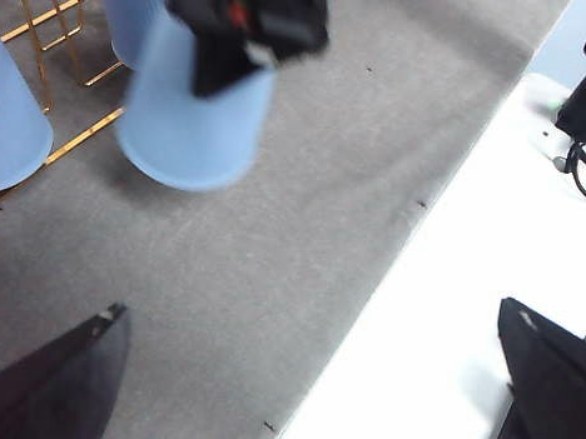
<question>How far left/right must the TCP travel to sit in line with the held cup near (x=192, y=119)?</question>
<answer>left 69 mm</answer>
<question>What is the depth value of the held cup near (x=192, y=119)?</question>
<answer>310 mm</answer>
